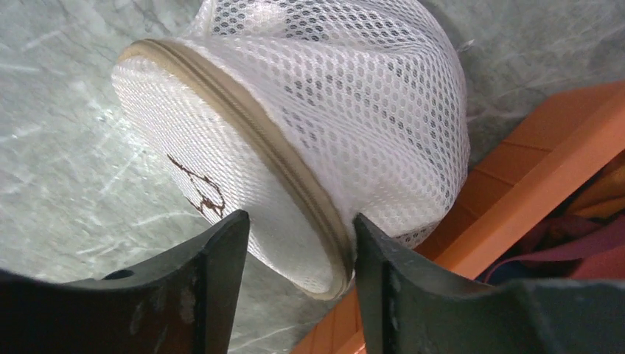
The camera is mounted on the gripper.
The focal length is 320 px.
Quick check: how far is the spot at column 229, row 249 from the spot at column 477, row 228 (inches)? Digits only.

4.4

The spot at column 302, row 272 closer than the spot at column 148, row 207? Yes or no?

Yes.

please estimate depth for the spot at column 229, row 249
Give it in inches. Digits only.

4.6

